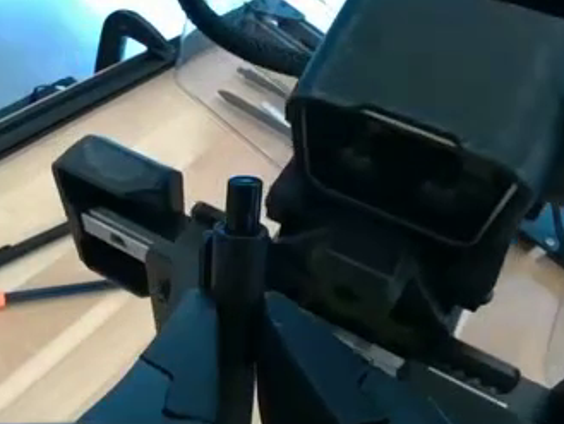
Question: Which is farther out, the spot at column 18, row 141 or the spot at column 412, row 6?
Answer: the spot at column 18, row 141

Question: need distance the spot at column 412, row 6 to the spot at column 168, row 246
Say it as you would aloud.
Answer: nine centimetres

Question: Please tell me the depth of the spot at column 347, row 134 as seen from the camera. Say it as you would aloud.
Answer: twelve centimetres

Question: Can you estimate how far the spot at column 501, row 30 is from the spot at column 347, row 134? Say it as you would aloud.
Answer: four centimetres

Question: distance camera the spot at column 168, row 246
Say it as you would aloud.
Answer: fifteen centimetres

